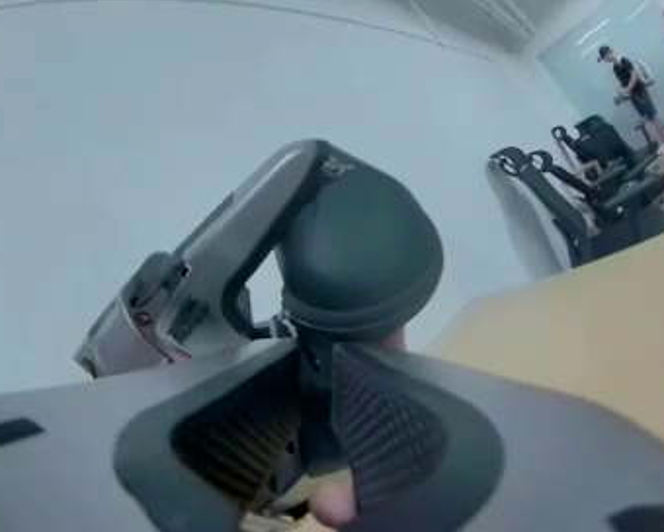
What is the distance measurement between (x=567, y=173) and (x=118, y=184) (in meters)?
2.347

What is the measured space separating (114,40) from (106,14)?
0.444 feet

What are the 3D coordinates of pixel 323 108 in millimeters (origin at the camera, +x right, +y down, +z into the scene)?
(-28, -537, 916)

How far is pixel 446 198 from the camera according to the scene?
1141mm

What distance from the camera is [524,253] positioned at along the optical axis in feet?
4.552

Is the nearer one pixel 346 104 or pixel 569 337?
pixel 569 337

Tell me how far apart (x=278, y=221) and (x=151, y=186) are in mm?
609

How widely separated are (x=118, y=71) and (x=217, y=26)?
42.0 centimetres

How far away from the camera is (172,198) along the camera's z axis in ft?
1.957

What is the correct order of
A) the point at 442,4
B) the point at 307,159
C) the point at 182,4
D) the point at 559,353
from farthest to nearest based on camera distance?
the point at 442,4, the point at 182,4, the point at 559,353, the point at 307,159

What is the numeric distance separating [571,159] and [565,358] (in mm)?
3778

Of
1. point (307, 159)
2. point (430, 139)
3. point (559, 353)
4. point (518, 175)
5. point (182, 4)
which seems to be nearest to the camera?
point (307, 159)

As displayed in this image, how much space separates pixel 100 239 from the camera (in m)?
0.500

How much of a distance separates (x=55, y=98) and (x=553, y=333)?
1.246 meters

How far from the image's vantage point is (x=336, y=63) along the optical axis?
102.9 cm

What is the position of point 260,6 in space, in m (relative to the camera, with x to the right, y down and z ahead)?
(-0.296, -1.054, 0.897)

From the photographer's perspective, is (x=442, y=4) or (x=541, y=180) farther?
(x=442, y=4)

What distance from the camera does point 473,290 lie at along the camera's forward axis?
106.9cm

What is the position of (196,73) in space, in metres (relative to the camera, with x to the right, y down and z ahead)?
(-0.401, -0.544, 0.685)

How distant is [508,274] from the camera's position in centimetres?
124.0

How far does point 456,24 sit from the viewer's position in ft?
7.327

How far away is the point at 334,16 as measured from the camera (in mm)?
1148

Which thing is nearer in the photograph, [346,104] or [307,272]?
[307,272]
